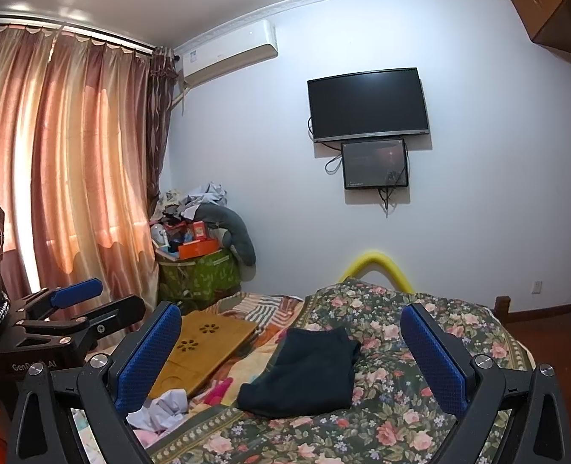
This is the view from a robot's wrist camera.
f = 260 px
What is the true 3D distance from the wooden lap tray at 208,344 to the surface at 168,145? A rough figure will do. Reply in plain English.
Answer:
The segment joining the wooden lap tray at 208,344 and the surface at 168,145 has a length of 1.9 m.
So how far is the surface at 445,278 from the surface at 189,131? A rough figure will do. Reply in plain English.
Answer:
In the real scene, the surface at 445,278 and the surface at 189,131 are separated by 2.2 m, point to point.
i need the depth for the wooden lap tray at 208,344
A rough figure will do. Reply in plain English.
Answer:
The depth of the wooden lap tray at 208,344 is 0.8 m.
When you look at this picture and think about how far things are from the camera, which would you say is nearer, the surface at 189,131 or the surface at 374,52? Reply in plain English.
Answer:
Of the surface at 189,131 and the surface at 374,52, the shallower in depth is the surface at 374,52.
